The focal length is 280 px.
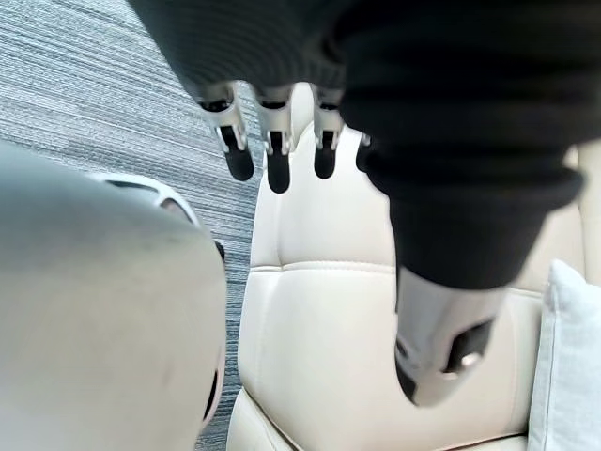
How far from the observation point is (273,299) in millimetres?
394

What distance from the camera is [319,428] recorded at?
27.9cm

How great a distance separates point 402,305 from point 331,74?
63mm

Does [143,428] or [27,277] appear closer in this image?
[27,277]

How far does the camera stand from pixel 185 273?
174mm

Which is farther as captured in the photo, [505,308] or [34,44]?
[34,44]

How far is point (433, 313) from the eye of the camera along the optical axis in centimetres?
7.0

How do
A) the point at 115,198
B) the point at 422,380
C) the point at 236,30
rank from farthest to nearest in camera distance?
the point at 115,198 → the point at 422,380 → the point at 236,30

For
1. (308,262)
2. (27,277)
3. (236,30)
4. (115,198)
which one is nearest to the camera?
(236,30)

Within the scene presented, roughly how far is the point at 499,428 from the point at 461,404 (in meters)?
0.080

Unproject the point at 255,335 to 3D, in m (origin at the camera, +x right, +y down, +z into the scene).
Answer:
(-0.078, 0.152, 0.418)

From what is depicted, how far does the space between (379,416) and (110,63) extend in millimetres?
752

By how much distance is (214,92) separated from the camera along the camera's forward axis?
10.7 centimetres

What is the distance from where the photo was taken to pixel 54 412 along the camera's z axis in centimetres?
11.7

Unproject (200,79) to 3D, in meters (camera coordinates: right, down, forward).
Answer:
(-0.033, -0.046, 0.086)

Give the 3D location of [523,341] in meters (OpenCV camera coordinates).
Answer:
(0.285, 0.144, 0.377)

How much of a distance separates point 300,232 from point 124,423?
247 mm

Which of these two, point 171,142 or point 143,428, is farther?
point 171,142

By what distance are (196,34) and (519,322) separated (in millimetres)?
468

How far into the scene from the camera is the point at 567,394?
0.360m

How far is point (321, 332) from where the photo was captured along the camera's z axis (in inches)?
11.74

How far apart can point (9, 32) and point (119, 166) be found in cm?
30.0

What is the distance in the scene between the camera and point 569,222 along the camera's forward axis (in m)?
0.496
